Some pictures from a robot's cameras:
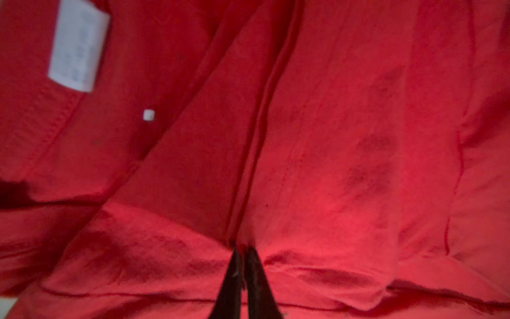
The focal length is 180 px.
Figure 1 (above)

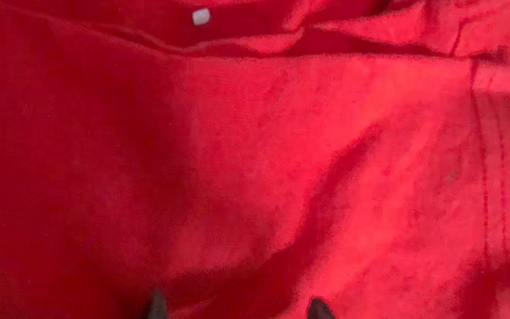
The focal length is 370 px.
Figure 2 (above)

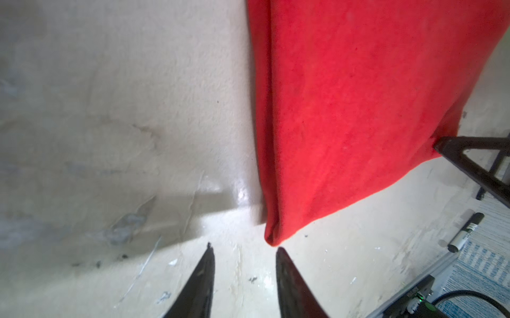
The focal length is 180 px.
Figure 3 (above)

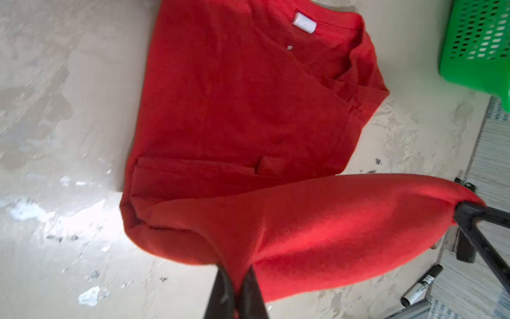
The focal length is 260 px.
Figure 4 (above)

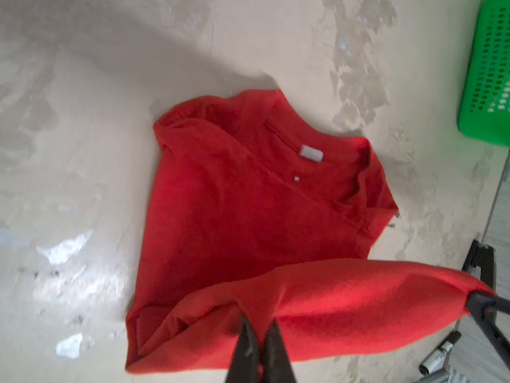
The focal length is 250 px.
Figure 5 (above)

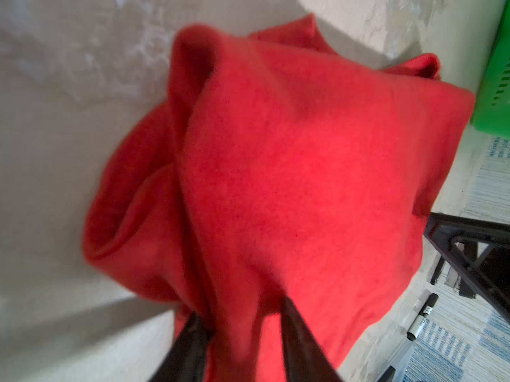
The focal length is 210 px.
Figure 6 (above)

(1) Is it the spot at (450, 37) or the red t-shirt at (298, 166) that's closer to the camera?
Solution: red t-shirt at (298, 166)
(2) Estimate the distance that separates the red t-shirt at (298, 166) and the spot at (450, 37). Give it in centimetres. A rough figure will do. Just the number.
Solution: 22
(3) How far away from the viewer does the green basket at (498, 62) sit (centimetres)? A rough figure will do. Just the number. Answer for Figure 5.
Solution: 33
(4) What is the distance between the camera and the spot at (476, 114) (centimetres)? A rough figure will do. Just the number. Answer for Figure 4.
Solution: 56
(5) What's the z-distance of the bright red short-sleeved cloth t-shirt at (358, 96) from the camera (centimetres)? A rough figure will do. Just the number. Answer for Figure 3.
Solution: 12
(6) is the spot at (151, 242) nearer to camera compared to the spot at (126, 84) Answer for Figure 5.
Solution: No
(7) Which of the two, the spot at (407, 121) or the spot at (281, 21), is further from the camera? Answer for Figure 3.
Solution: spot at (407, 121)
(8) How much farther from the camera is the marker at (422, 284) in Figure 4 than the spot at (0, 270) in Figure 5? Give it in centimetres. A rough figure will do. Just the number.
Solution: 46
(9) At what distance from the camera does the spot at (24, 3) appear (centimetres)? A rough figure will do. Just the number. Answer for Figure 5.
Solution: 14
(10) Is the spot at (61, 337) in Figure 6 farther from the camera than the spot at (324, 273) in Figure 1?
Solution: No
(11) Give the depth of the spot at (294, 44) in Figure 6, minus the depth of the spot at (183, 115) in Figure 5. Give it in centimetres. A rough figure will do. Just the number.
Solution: -10
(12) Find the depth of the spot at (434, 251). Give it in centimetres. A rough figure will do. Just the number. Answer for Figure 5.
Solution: 44
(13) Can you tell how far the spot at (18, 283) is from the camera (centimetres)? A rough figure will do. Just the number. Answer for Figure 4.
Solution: 19
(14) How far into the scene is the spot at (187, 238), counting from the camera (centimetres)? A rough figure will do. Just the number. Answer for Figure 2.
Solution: 10
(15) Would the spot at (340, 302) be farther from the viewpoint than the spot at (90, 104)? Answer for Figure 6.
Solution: Yes
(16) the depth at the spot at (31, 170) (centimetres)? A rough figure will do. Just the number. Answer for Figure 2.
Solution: 9
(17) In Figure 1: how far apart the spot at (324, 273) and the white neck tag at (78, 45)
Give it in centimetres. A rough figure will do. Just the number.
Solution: 16
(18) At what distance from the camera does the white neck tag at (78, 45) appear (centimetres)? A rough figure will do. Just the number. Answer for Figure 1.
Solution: 6
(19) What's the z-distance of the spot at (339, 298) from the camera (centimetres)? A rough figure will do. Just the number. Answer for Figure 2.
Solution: 13
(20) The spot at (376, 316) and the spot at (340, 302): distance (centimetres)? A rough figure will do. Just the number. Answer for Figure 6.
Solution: 10
